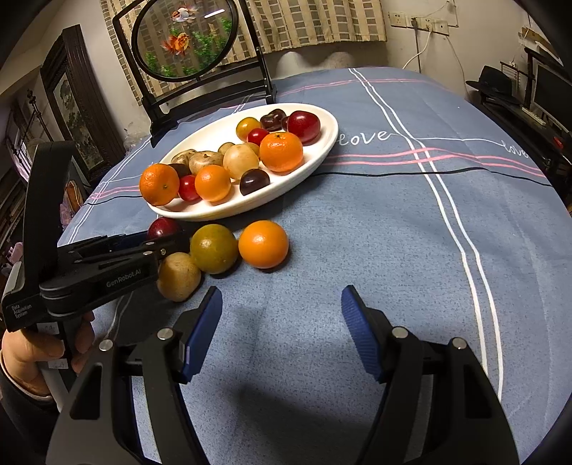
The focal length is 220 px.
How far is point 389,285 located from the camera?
0.131 meters

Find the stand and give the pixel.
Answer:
[211, 89]

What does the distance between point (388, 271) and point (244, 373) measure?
11.6 centimetres

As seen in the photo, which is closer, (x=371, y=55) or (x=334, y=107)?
(x=334, y=107)

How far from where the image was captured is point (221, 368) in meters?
0.120

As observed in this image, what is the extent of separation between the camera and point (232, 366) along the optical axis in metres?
0.120

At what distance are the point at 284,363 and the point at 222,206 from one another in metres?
0.123

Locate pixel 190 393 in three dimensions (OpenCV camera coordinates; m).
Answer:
(-0.063, 0.108, 0.110)

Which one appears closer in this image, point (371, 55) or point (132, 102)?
point (371, 55)

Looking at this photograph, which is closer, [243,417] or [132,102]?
[243,417]

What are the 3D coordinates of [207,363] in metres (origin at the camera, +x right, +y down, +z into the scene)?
(-0.051, 0.088, 0.124)

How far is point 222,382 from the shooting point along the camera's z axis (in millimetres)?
113

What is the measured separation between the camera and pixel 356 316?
9.3 centimetres

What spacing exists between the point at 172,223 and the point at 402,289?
200mm

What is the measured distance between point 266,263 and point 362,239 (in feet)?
0.241

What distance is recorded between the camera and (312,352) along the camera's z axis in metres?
0.117

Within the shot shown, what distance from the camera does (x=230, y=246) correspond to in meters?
0.161

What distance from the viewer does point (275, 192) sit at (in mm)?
181
